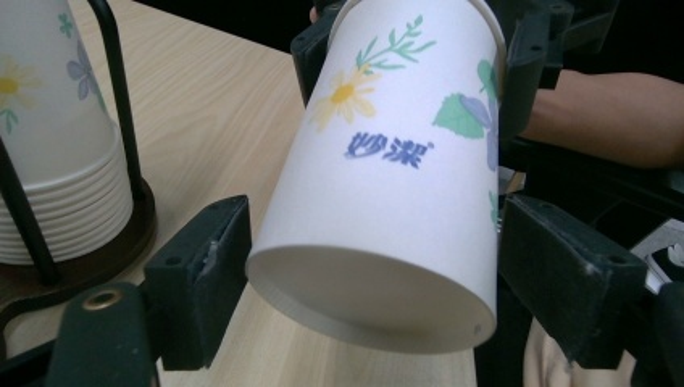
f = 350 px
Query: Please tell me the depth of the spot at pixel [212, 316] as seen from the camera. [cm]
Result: Approximately 7.7 cm
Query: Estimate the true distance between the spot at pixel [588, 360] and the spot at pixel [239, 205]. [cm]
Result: Approximately 8.5 cm
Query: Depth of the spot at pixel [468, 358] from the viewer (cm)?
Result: Approximately 21.1 cm
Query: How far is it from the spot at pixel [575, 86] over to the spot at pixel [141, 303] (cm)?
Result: Approximately 37.2 cm
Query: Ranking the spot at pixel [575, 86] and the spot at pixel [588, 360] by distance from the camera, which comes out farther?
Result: The spot at pixel [575, 86]
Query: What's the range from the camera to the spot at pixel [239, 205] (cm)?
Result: Approximately 9.1 cm
